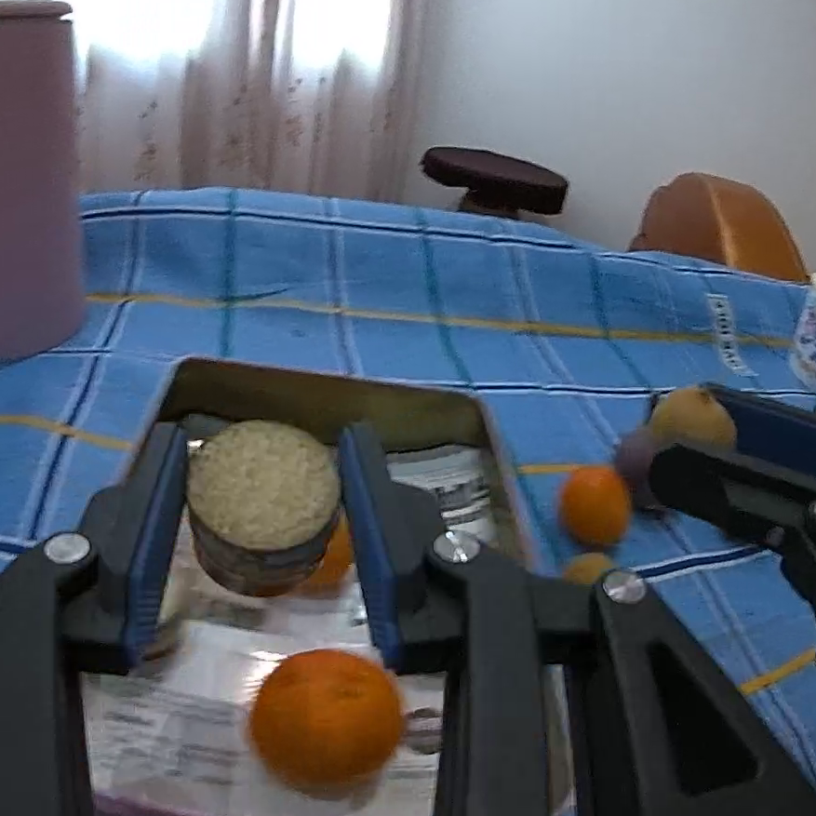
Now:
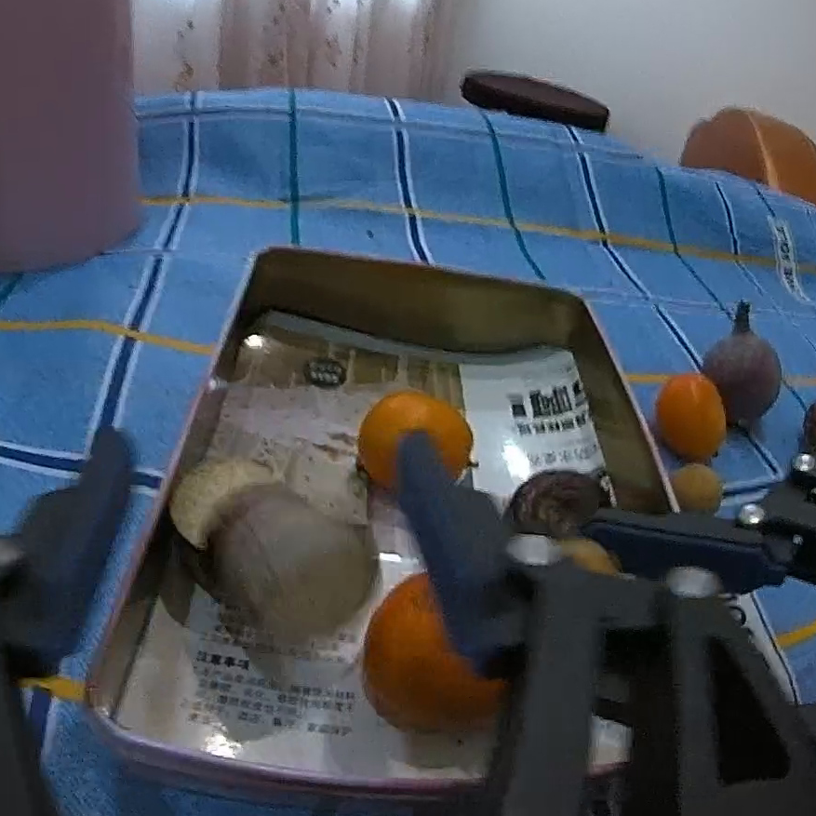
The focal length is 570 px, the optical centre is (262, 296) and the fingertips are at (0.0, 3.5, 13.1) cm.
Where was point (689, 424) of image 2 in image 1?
[590, 514]
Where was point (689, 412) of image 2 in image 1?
[590, 502]
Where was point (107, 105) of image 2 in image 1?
[53, 212]
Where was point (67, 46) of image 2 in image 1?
[15, 159]
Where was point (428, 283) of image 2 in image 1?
[337, 389]
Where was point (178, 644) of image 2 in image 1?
[90, 703]
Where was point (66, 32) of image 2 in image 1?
[14, 146]
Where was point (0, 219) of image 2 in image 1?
out of view
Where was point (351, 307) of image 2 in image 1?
[267, 410]
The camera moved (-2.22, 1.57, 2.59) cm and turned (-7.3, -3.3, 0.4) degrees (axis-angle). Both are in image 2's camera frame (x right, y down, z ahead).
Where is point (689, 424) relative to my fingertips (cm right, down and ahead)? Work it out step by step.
Same point in image 1: (590, 514)
Lens distortion: too large to triangulate
Depth by eye ≈ 19.1 cm
Right of the camera ≈ 18.5 cm
Down from the camera ≈ 5.5 cm
From the fingertips = (right, down, depth) - fingertips = (18.5, 5.5, 19.1) - (0.0, 3.5, 13.1) = (18.5, 2.0, 6.0) cm
Is that point where the fingertips would close? no
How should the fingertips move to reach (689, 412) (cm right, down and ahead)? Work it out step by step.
Same point in image 1: (590, 502)
Lens distortion: too large to triangulate
Depth by eye ≈ 19.2 cm
Right of the camera ≈ 18.5 cm
Down from the camera ≈ 5.0 cm
From the fingertips = (right, down, depth) - fingertips = (18.5, 5.0, 19.2) - (0.0, 3.5, 13.1) = (18.5, 1.5, 6.1) cm
Is that point where the fingertips would close? no
